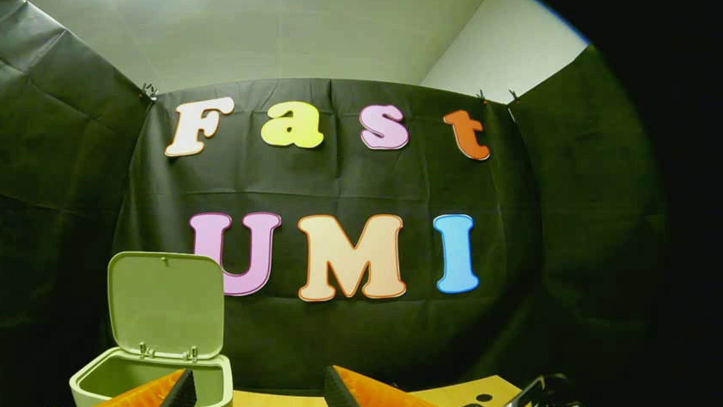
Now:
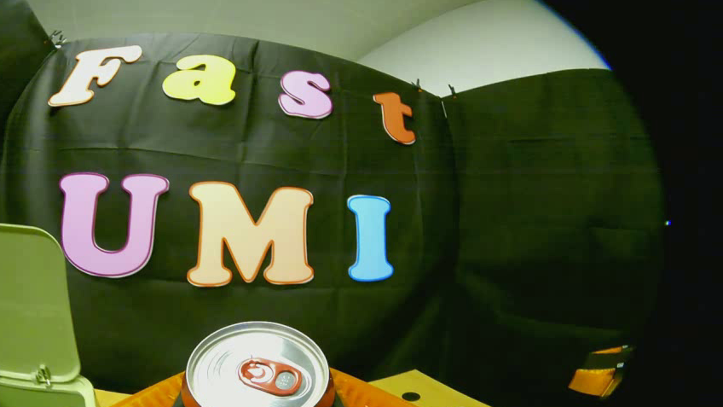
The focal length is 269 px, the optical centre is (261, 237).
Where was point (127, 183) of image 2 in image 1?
[247, 220]
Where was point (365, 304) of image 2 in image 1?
[454, 313]
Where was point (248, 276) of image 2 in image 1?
[349, 292]
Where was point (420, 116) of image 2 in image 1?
[491, 129]
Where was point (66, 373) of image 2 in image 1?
[210, 352]
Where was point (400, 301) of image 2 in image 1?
[487, 309]
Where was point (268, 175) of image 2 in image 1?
[361, 205]
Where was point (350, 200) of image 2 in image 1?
[436, 220]
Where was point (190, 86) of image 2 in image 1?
[284, 133]
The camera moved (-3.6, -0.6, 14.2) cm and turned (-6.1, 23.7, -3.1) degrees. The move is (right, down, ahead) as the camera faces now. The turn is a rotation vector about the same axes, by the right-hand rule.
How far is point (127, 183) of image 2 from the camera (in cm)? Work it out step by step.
Same point in image 1: (247, 220)
Lens distortion: too large to triangulate
Depth ≈ 62.0 cm
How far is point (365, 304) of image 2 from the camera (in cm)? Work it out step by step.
Same point in image 1: (454, 313)
Lens distortion: too large to triangulate
Depth ≈ 73.1 cm
